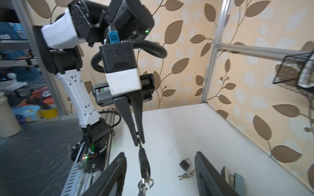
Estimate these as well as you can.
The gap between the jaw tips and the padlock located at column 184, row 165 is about 16.7 in.
